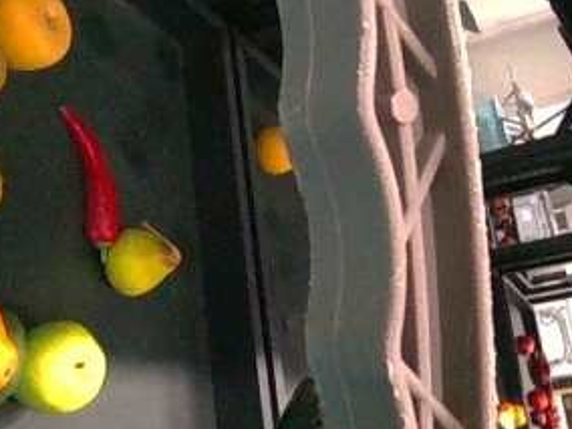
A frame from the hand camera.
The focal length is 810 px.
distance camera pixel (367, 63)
0.071 meters.
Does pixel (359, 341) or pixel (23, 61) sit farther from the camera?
Pixel (23, 61).
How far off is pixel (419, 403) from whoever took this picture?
0.071 meters.
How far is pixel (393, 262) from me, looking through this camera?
0.069 meters.
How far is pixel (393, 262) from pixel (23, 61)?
0.748 meters.
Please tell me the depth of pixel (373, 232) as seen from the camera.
0.070 meters.
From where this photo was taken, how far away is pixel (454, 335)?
0.074 meters.
